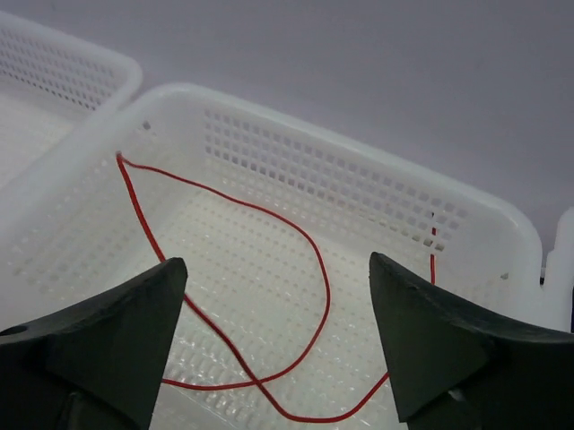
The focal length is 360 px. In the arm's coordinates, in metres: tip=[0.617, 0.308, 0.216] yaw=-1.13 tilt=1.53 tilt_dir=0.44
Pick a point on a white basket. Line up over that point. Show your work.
White basket: at (74, 242)
Spot straight below the gripper: (276, 370)
Gap right in the image ≈ -0.172 m
Gap up in the image ≈ 0.089 m
Image right, in the arm's axes = (cos(yaw), sin(yaw)) = (cos(-1.13), sin(-1.13)) = (0.427, -0.904)
Image up, in the arm's axes = (-sin(yaw), cos(yaw)) = (0.904, 0.427)
Move = gap right × image right + gap up × image up = -0.172 × (0.427, -0.904) + 0.089 × (0.904, 0.427) = (0.007, 0.193) m
Goal = tip + move = (0.617, 0.308) + (0.007, 0.193) = (0.624, 0.501) m
Length of the move = √(0.007² + 0.193²) = 0.193 m
Lined up to begin with (within 0.02 m)? 0.193 ≥ 0.02, so no
